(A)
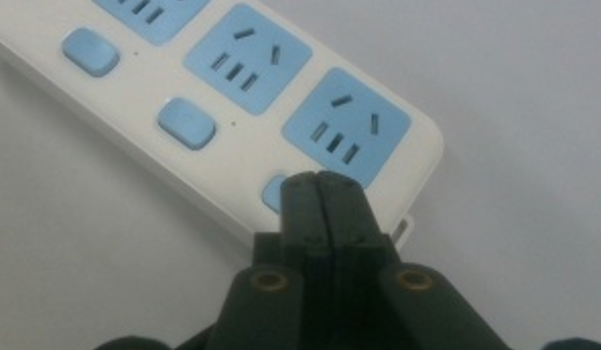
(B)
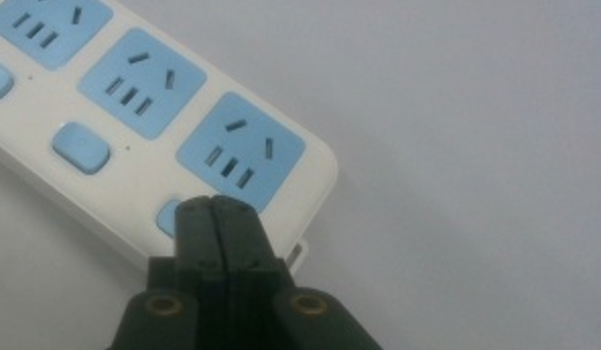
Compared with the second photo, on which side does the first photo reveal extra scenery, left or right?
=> left
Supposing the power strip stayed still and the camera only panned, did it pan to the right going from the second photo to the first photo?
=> no
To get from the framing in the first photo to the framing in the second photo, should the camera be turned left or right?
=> right
